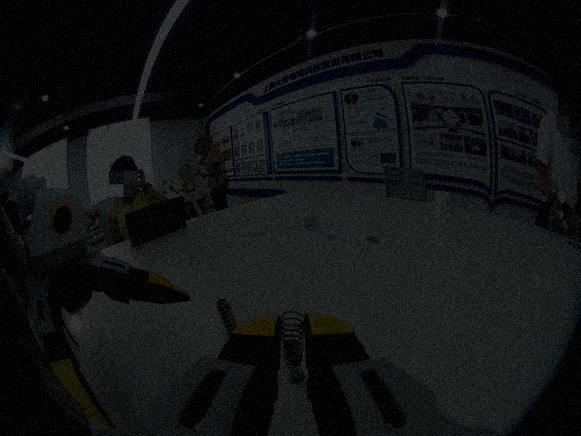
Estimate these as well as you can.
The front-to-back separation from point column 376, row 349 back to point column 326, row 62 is 64.7 inches.
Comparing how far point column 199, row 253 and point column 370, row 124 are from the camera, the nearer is point column 199, row 253.
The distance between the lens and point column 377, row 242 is 15.8 inches.
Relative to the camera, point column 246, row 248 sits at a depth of 16.7 inches.
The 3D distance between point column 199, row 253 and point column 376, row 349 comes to 15.7 inches.
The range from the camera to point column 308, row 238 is 18.1 inches.
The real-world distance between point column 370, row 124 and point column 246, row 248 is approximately 80.7 inches.
